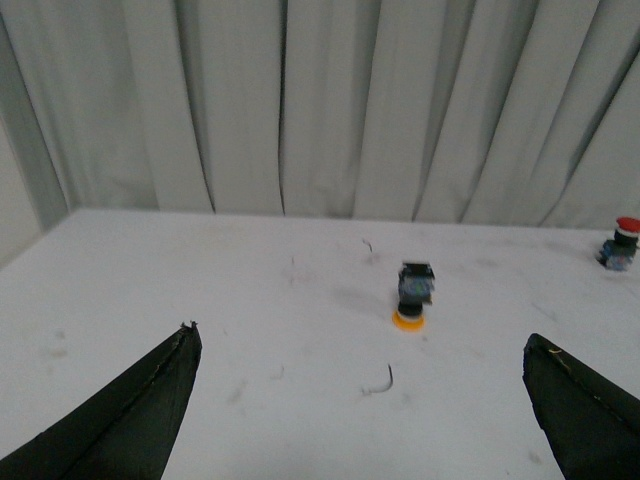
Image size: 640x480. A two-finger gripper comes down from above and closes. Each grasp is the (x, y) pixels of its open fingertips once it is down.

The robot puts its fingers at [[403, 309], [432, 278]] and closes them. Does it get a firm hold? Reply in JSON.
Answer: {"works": true}

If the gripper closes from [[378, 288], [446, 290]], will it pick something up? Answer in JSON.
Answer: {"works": true}

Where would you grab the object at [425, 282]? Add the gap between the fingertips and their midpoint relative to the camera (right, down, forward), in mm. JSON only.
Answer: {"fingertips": [[385, 273], [442, 312]], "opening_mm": 88, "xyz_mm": [105, 53, 457]}

